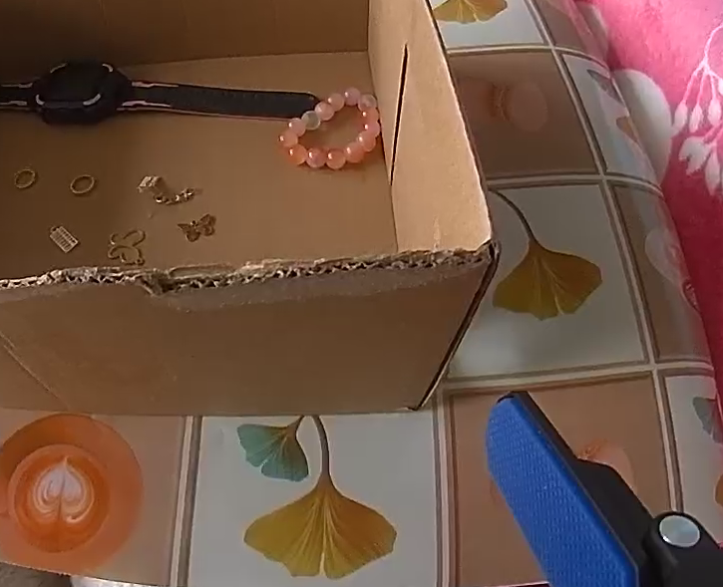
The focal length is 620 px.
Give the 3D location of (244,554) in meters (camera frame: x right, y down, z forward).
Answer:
(-0.039, 0.097, 0.210)

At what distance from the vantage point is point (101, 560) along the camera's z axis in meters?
0.202

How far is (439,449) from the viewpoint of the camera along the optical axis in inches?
9.22

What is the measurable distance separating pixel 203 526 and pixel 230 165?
0.576ft

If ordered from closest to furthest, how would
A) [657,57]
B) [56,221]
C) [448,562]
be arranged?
[448,562]
[56,221]
[657,57]

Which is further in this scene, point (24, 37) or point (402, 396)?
point (24, 37)

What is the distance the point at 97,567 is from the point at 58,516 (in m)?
0.026

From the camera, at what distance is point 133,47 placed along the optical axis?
0.326 metres

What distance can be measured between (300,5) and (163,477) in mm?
258

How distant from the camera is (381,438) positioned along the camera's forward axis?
0.236 metres

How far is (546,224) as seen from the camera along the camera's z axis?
28.6cm

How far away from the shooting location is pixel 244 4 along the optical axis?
1.036 ft

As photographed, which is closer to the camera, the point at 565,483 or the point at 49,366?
the point at 565,483

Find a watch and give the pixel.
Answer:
[84, 92]

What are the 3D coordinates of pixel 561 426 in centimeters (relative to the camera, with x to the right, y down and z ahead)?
(8.3, 5.4, 23.8)

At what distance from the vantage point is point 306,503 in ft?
0.726

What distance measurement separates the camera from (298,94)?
1.066 feet

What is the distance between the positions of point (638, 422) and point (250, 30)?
0.947 feet

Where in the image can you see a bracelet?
(331, 136)
